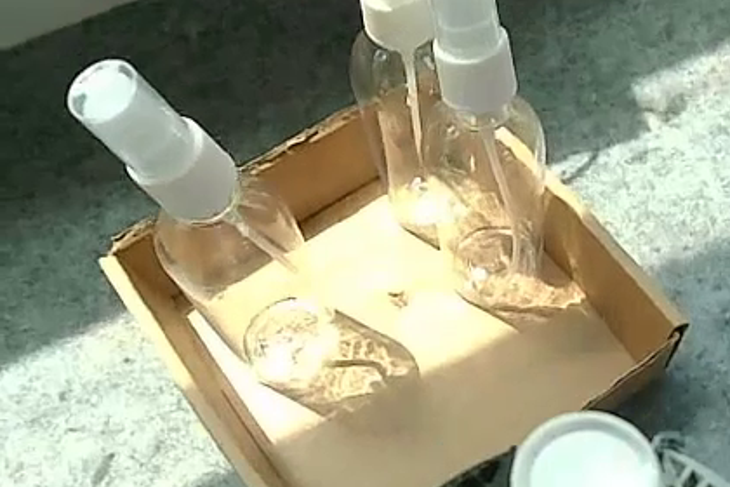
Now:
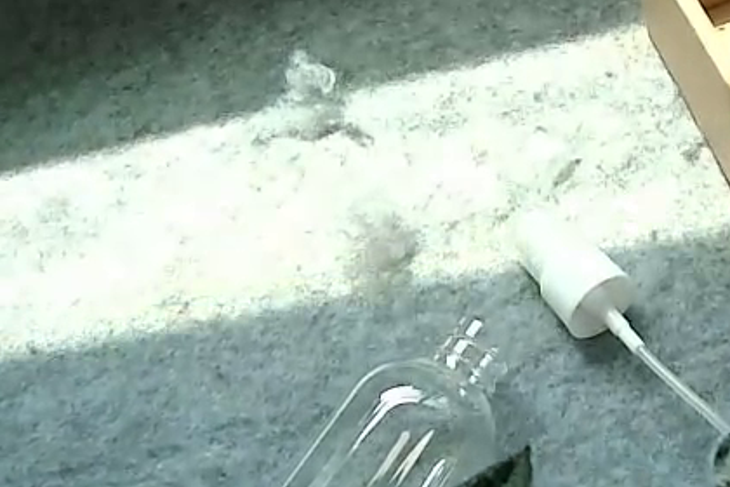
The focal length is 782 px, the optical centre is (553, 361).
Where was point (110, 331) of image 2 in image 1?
out of view
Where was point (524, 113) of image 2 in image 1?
[52, 417]
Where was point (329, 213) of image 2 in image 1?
out of view
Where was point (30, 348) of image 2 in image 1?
out of view
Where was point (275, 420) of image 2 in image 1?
out of view
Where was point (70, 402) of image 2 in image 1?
out of view
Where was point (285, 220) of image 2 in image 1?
out of view
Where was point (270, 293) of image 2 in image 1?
out of view
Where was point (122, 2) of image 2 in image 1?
out of view
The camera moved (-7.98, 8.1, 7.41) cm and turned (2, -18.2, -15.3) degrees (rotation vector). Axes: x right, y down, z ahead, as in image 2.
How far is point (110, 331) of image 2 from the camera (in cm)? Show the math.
In image 1: out of view, so can't triangulate
Estimated depth: about 26.0 cm
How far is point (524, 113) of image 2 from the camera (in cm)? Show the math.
In image 1: (52, 417)
Lens distortion: small
Corrected for the turn = (52, 417) rotated by (-2, 18.2, 15.3) degrees = (348, 349)
Parallax in y = 349 - 113 = 236 px
Pixels from centre = 349 - 361 = -12 px
Depth = (focal length * move down - pixels from centre * move ahead) / parallax = (782 * 8.1 - (-12) * 7.41) / 236 = (6334.2 - (-88.92)) / 236 = 6423.12 / 236 = 27.2 cm
